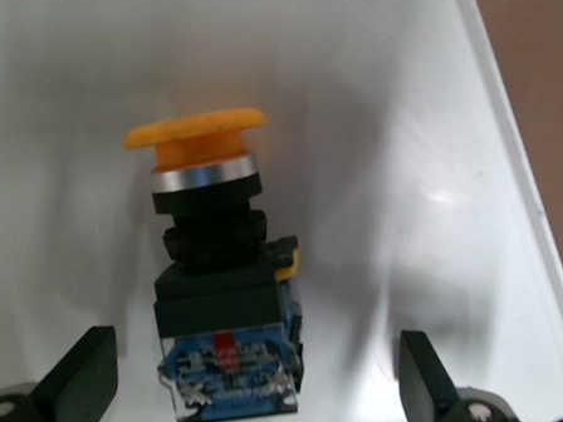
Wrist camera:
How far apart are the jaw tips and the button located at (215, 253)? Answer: ~52 mm
